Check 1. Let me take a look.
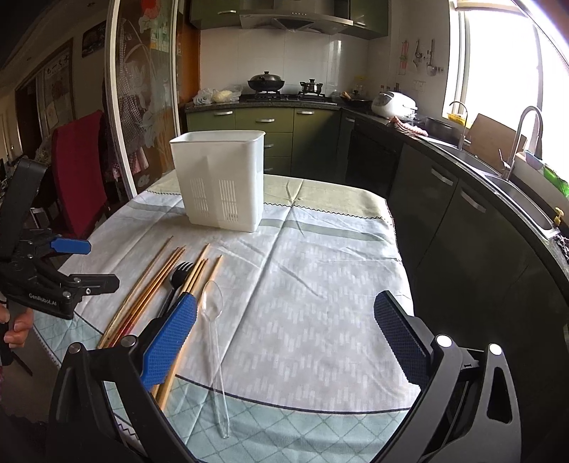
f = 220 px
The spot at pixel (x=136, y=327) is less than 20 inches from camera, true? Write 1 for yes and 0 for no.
1

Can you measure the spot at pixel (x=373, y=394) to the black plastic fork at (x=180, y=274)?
11.2 inches.

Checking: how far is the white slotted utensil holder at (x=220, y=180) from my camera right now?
12.2 inches.

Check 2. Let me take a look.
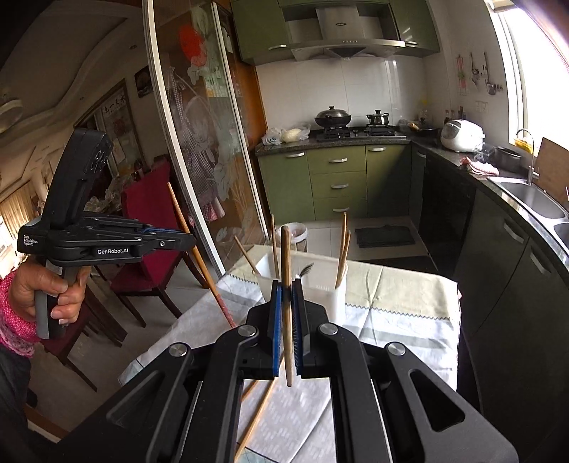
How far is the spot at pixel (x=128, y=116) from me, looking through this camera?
83.2 inches.

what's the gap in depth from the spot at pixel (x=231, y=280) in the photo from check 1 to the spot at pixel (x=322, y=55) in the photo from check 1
52.9 inches.

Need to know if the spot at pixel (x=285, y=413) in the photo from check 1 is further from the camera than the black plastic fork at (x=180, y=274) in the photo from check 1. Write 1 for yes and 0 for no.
0

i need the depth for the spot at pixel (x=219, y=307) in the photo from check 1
10.0 inches.

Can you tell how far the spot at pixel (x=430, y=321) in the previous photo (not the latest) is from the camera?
29.8 inches.

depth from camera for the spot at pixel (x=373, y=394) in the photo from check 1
6.7 inches.

